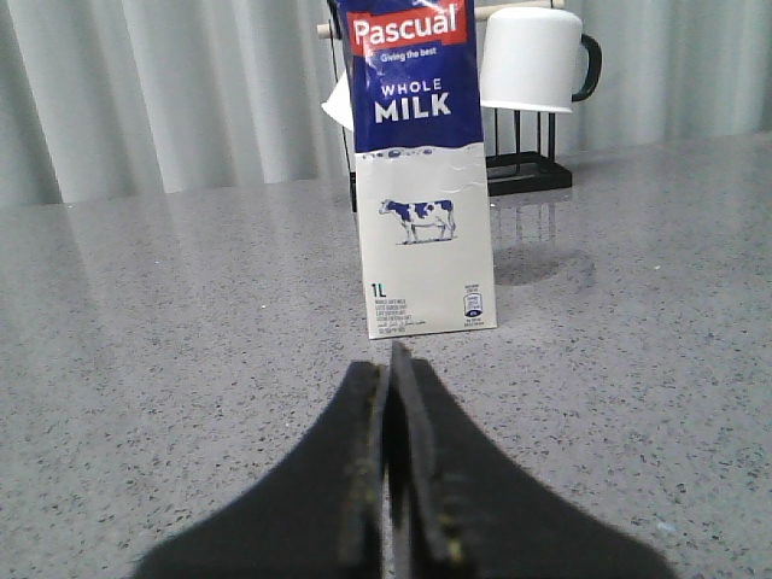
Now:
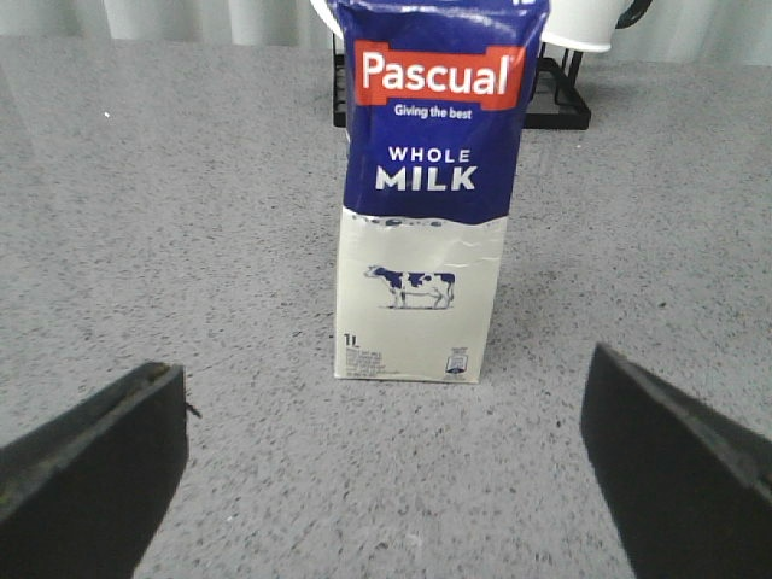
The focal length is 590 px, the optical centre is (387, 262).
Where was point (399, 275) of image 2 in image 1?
[407, 207]
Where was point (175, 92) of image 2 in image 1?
[220, 212]
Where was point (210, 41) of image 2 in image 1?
[246, 185]
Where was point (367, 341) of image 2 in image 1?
[391, 287]
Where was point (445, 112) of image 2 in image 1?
[417, 53]
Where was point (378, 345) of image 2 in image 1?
[401, 289]
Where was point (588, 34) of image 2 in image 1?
[548, 99]
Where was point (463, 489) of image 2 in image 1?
[492, 385]
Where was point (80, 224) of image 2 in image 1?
[145, 287]
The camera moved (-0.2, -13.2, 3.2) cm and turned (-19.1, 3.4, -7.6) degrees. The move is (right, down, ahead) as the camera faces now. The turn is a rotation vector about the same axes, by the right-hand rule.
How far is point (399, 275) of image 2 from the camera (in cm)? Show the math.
Same point in image 1: (407, 207)
Lens distortion: small
Corrected for the turn = (407, 207) rotated by (19.1, -3.4, 7.6) degrees = (394, -4)
Shift in y = -4 - 275 = -279 px
Pixels from centre = -4 - 262 = -266 px
Depth = (focal length * move down - pixels from centre * move ahead) / shift = (590 * (-13.2) - (-266) * 3.2) / (-279) = (-7788 - (-851.2)) / (-279) = -6936.8 / (-279) = 24.9 cm
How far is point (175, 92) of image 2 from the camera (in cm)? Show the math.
Same point in image 1: (220, 212)
Lens distortion: small
Corrected for the turn = (220, 212) rotated by (19.1, -3.4, 7.6) degrees = (186, -31)
Shift in y = -31 - 92 = -123 px
Pixels from centre = -31 - 262 = -293 px
Depth = (focal length * move down - pixels from centre * move ahead) / shift = (590 * (-13.2) - (-293) * 3.2) / (-123) = (-7788 - (-937.6)) / (-123) = -6850.4 / (-123) = 55.7 cm
